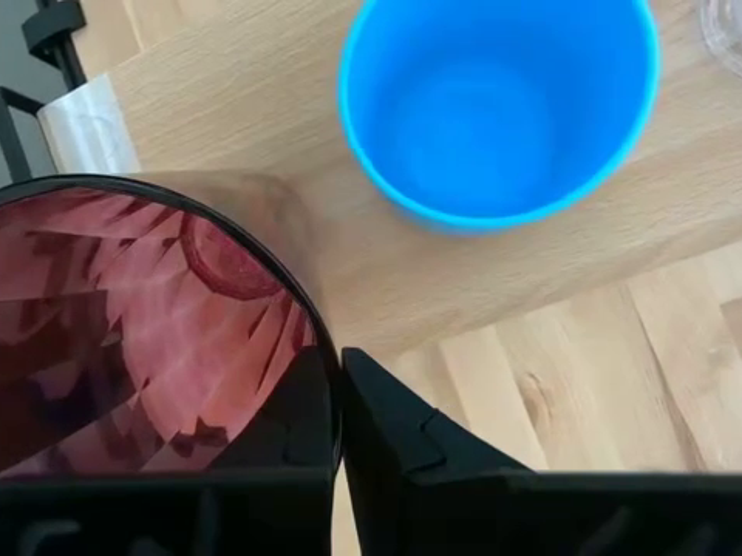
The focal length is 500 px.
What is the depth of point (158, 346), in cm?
15.8
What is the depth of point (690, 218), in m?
0.21
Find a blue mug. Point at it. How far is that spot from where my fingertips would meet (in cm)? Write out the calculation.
Where the fingertips would meet: at (345, 366), depth: about 10.9 cm
Blue mug: at (500, 101), depth: about 20.8 cm
Ahead = object depth - fingertip depth = 20.8 - 10.9 = 9.9 cm
Right of the fingertips: about 7.4 cm
Down from the fingertips: about -9.4 cm
Total distance = sqrt(ahead^2 + right^2 + down^2) = sqrt(9.9^2 + 7.4^2 + (-9.4)^2) = 15.5 cm
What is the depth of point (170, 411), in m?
0.15
